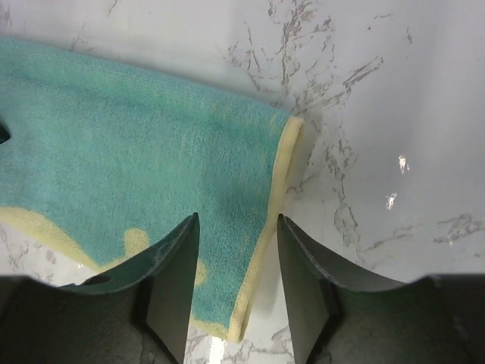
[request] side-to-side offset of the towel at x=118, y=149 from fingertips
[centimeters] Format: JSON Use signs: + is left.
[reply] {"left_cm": 7}
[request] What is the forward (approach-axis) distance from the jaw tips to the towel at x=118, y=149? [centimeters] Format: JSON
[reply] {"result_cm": 5}
